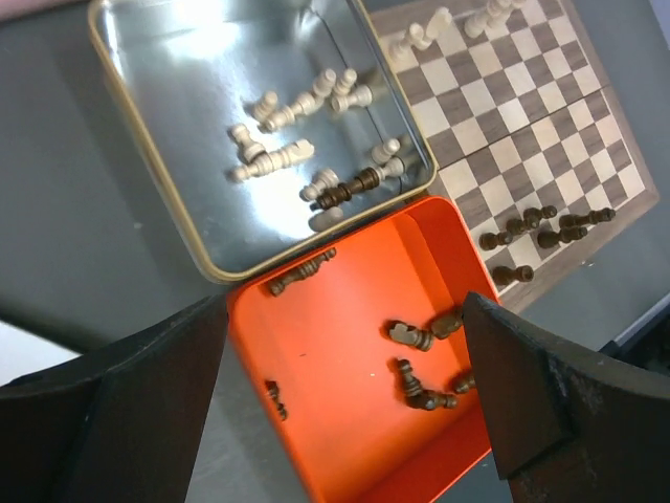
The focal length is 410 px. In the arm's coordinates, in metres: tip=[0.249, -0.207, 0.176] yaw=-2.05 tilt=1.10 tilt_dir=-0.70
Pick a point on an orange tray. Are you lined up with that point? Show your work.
Orange tray: at (359, 445)
Going straight down, the gripper lands at: (258, 316)
Offset right in the picture ≈ 0.081 m
Offset up in the picture ≈ -0.097 m
Picture right, in the arm's axes = (cos(yaw), sin(yaw)) = (cos(-2.05), sin(-2.05)) = (-0.461, -0.887)
Picture up, in the arm's axes = (-sin(yaw), cos(yaw)) = (0.887, -0.461)
Move = offset right × picture right + offset up × picture up = 0.081 × (-0.461, -0.887) + (-0.097) × (0.887, -0.461) = (-0.123, -0.027) m
Target = tip + move = (0.249, -0.207) + (-0.123, -0.027) = (0.126, -0.234) m
Length of the move = √((-0.123)² + (-0.027)²) = 0.126 m
Lined up (within 0.02 m)? 0.126 ≥ 0.02, so no
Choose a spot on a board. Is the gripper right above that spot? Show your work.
Board: at (517, 112)
Going straight down, the gripper lands at: (258, 316)
Offset right in the picture ≈ 0.235 m
Offset up in the picture ≈ 0.194 m
Picture right, in the arm's axes = (cos(yaw), sin(yaw)) = (cos(-2.05), sin(-2.05)) = (-0.461, -0.887)
Picture up, in the arm's axes = (-sin(yaw), cos(yaw)) = (0.887, -0.461)
Move = offset right × picture right + offset up × picture up = 0.235 × (-0.461, -0.887) + 0.194 × (0.887, -0.461) = (0.064, -0.298) m
Target = tip + move = (0.249, -0.207) + (0.064, -0.298) = (0.313, -0.505) m
Length of the move = √(0.064² + (-0.298)²) = 0.305 m
Lined up (within 0.02 m)? 0.305 ≥ 0.02, so no
